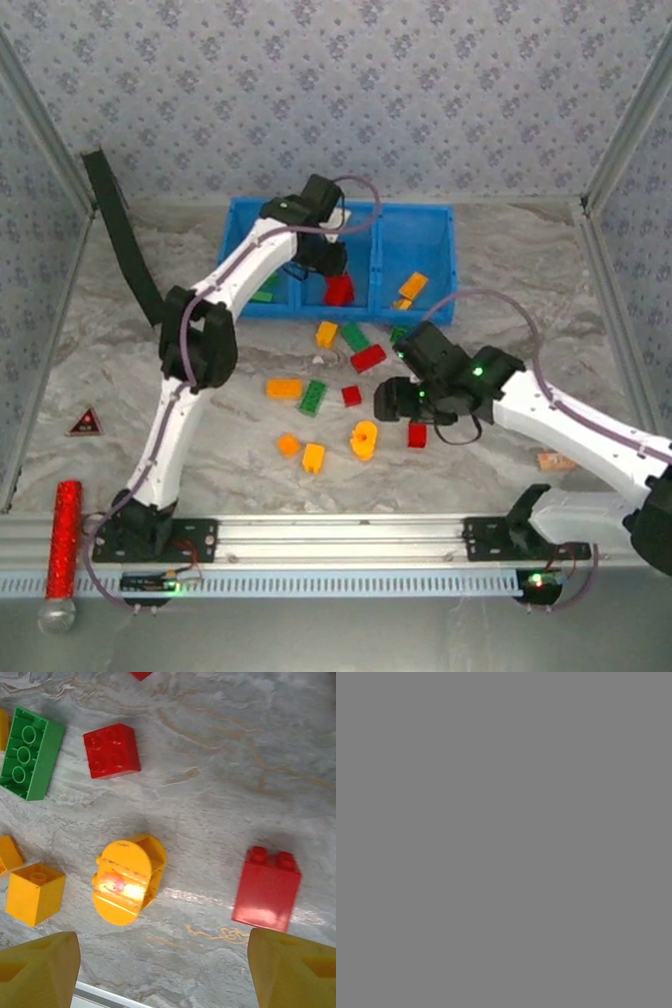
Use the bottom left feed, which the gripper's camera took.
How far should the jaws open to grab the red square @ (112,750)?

3.6 centimetres

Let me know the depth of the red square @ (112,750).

18.6 centimetres

